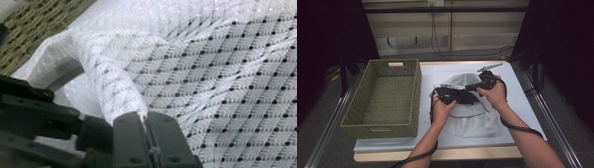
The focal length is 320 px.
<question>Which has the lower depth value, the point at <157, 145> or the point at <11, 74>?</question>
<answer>The point at <157, 145>.</answer>
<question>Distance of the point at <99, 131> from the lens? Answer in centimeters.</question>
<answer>19.1 cm.</answer>
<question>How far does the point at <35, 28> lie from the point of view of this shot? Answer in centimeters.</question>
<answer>31.4 cm.</answer>
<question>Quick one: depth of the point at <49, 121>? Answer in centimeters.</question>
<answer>18.7 cm.</answer>
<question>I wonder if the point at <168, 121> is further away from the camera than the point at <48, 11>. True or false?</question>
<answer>False.</answer>
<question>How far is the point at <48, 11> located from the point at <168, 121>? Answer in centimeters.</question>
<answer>25.1 cm.</answer>
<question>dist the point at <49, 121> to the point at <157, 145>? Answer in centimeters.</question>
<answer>11.8 cm.</answer>
